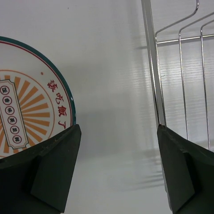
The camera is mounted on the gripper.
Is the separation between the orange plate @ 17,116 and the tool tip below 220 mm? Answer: Yes.
